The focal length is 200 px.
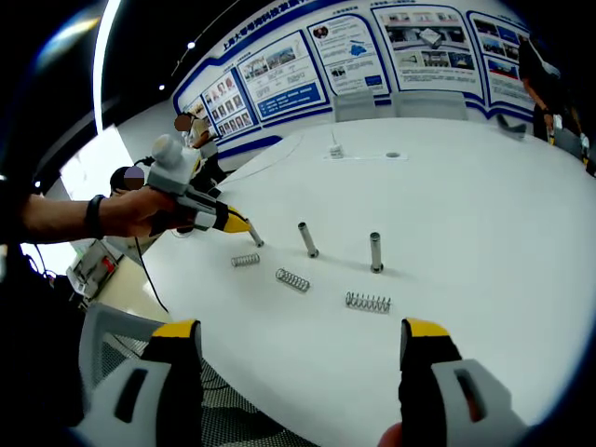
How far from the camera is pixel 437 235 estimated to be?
23.8cm

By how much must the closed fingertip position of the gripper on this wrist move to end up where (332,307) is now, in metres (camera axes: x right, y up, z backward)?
(0.033, -0.029, -0.092)

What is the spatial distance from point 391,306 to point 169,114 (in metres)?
5.339

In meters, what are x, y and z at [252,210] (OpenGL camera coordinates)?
(-0.122, 0.049, -0.477)

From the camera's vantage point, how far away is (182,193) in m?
0.229

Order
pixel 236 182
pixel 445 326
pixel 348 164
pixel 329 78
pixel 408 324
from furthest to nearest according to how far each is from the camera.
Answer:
pixel 329 78 > pixel 236 182 > pixel 348 164 > pixel 445 326 > pixel 408 324

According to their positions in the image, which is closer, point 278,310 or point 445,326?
point 445,326

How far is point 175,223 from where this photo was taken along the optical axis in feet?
0.823

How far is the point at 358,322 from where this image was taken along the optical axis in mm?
191

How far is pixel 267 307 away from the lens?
246mm

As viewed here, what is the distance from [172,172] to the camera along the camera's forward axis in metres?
0.210

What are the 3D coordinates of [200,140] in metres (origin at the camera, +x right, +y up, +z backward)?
(-1.226, 1.096, -1.964)

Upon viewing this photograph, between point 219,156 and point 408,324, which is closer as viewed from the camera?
point 408,324

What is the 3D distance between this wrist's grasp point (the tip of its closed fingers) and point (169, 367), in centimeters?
9.4

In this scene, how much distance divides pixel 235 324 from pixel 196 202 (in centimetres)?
18.1

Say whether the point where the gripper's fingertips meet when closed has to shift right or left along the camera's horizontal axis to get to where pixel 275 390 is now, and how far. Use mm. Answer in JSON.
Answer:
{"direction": "left", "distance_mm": 32}

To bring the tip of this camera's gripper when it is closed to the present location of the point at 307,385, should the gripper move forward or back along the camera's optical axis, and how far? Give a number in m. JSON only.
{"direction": "forward", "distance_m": 0.027}

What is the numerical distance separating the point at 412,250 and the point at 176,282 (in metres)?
0.447

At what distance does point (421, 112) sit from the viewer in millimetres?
751

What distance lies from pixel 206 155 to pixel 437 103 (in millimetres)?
2463

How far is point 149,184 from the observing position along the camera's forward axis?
205 mm

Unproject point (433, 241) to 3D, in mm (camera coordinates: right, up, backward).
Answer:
(186, -16, -233)

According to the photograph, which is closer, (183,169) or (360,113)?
(183,169)

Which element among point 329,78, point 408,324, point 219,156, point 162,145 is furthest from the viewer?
point 219,156

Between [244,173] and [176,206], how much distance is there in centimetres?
58.6

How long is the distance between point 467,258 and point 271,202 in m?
0.425

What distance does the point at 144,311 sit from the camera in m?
1.358
